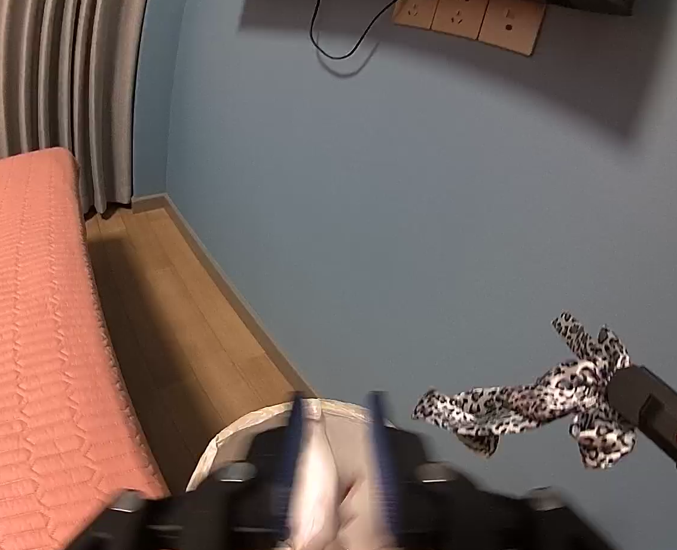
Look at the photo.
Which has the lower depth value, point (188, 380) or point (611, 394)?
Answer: point (611, 394)
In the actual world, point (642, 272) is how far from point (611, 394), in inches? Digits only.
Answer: 14.1
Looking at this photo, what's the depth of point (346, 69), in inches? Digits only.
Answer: 24.6
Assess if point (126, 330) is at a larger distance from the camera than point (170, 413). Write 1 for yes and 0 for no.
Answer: 1
